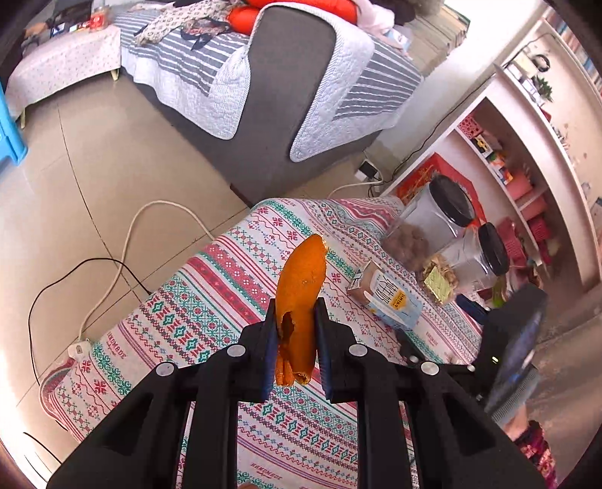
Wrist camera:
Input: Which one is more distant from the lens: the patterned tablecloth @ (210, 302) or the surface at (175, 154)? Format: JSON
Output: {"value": "surface at (175, 154)"}
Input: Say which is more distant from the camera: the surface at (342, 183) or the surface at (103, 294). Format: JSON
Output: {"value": "surface at (342, 183)"}
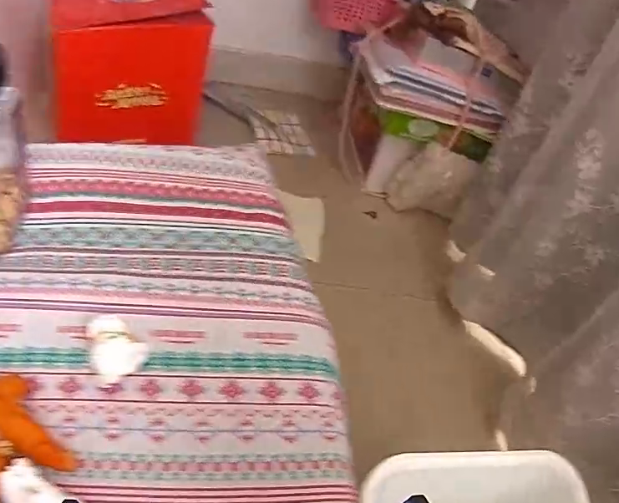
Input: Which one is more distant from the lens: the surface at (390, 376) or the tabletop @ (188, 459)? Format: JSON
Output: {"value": "surface at (390, 376)"}
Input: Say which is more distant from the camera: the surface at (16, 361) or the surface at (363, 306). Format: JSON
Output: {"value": "surface at (363, 306)"}
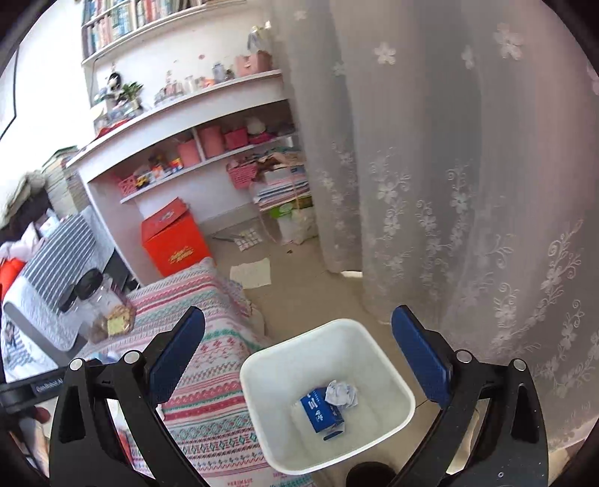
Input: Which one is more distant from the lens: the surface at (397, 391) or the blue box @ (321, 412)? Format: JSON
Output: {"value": "blue box @ (321, 412)"}
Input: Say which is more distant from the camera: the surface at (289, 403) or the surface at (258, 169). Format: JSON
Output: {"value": "surface at (258, 169)"}
